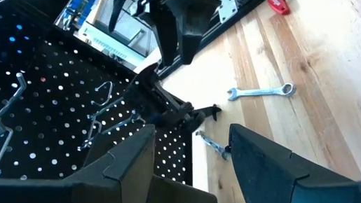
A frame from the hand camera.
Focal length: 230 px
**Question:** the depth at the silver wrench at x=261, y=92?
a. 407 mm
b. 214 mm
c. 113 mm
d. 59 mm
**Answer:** a

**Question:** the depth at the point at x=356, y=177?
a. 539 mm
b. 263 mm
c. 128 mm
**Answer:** b

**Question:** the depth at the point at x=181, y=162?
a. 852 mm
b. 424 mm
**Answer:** b

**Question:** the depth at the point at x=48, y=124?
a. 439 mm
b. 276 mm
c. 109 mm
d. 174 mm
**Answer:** b

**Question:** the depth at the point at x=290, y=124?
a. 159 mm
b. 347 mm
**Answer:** b

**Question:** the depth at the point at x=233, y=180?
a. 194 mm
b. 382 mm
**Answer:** b

